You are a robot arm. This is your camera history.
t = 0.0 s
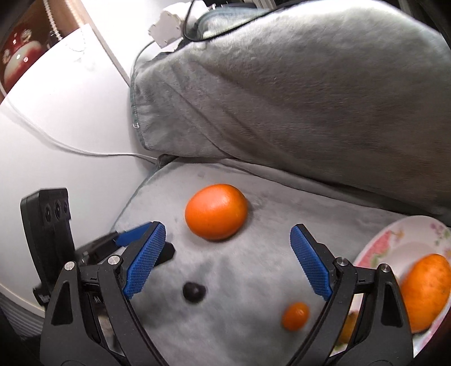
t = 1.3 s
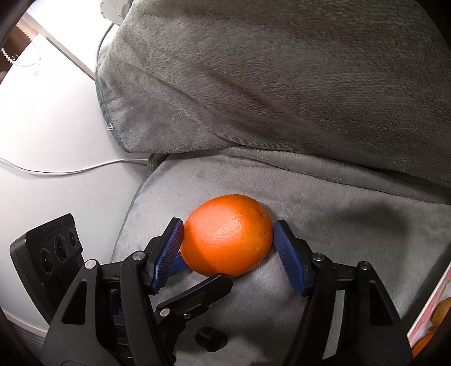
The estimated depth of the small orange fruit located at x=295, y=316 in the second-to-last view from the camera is 10.6 centimetres.
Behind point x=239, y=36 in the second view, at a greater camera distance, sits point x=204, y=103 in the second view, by 7.4 centimetres.
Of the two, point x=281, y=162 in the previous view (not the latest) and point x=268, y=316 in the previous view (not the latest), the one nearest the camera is point x=268, y=316 in the previous view (not the latest).
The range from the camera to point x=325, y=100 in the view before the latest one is 10.2 centimetres.
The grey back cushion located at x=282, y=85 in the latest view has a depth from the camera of 7.4 centimetres.
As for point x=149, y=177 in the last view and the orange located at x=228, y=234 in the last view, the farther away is point x=149, y=177 in the last view.
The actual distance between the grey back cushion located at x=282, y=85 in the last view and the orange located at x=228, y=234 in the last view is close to 9.0 centimetres.
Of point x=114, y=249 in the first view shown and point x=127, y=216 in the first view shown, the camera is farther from point x=127, y=216 in the first view shown.
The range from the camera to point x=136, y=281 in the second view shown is 5.5 centimetres.
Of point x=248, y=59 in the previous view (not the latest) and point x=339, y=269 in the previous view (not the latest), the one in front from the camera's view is point x=339, y=269 in the previous view (not the latest).
